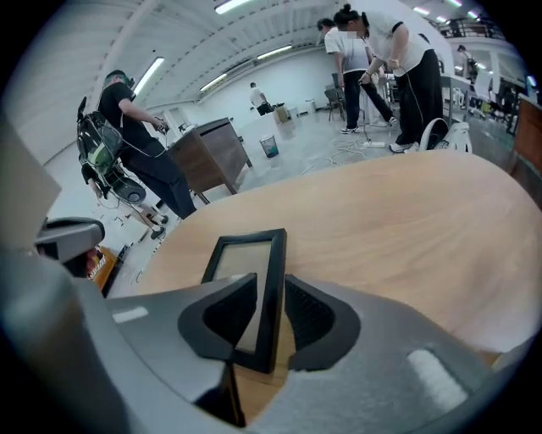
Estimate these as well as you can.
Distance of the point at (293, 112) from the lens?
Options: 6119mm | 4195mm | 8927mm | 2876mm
4195mm
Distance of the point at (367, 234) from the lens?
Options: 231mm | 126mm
126mm
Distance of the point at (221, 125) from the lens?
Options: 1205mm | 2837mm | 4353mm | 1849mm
1205mm
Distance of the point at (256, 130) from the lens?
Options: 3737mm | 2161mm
2161mm
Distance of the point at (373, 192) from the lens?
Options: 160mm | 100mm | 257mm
160mm
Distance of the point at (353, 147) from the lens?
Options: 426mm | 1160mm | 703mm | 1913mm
1160mm
